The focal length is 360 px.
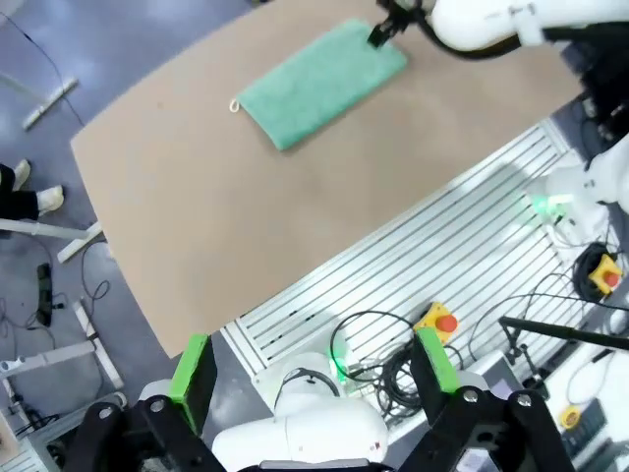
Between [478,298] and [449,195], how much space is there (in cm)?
26.1

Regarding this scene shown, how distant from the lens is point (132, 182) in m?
0.717

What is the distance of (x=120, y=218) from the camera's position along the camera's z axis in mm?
712

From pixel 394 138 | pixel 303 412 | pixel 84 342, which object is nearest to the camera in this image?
pixel 303 412

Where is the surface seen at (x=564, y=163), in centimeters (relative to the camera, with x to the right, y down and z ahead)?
(69.6, -21.7, 79.6)

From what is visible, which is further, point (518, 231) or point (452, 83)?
point (518, 231)

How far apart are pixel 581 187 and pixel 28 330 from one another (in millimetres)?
2621

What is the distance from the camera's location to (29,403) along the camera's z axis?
1579 mm

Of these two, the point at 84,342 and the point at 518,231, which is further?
the point at 84,342

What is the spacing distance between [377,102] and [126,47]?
1.857 meters

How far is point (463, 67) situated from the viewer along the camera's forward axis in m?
0.700

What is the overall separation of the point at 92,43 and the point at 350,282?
2.266m

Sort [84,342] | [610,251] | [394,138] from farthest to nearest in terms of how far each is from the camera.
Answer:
1. [84,342]
2. [610,251]
3. [394,138]

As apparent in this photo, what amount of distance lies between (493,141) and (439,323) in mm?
412

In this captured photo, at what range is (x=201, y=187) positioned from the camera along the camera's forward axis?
0.707 metres

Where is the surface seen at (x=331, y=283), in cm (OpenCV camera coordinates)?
(4.3, 9.5, 81.4)

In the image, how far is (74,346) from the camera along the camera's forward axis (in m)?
1.376

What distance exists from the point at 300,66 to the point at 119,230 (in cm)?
53.8

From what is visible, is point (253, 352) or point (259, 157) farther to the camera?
point (253, 352)

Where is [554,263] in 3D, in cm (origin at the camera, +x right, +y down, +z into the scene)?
(64.0, 5.5, 79.2)

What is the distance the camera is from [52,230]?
51.68 inches

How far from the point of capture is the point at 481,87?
0.694m

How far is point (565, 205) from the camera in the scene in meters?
0.729
